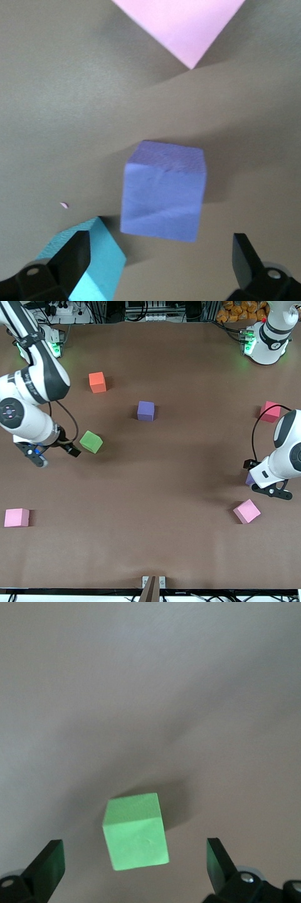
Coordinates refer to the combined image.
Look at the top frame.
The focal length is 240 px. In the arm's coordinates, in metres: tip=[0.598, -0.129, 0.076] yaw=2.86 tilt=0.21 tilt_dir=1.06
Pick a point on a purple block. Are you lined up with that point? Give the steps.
Purple block: at (162, 192)
Spot straight below the gripper: (164, 225)
Gap right in the image: about -0.001 m
Gap up in the image: about 0.028 m
Image right, in the arm's axes = (cos(yaw), sin(yaw)) = (cos(2.86), sin(2.86)) = (-0.961, 0.278)
Image up, in the arm's axes = (-sin(yaw), cos(yaw)) = (-0.278, -0.961)
Move = gap right * image right + gap up * image up = -0.001 * (-0.961, 0.278) + 0.028 * (-0.278, -0.961) = (-0.007, -0.027) m
Target = tip + move = (0.598, -0.129) + (-0.007, -0.027) = (0.591, -0.156) m
Distance to move = sqrt((-0.007)^2 + (-0.027)^2) = 0.028 m
Lined up (within 0.02 m)? 0.028 >= 0.02, so no
